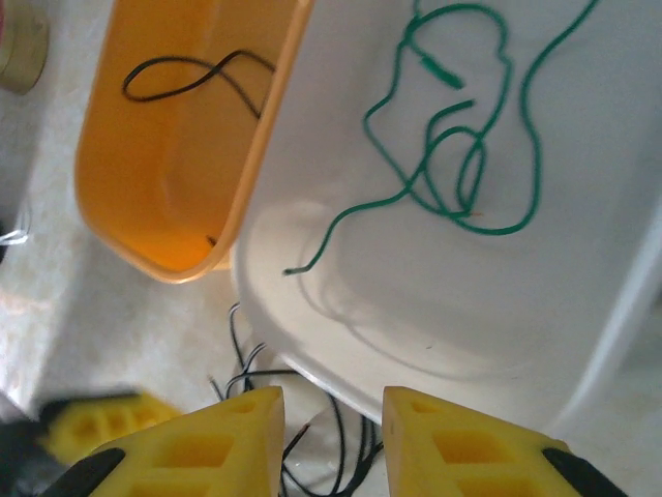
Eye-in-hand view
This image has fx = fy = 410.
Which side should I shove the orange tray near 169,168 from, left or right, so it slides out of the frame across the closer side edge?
right
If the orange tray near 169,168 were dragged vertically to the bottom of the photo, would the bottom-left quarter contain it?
yes
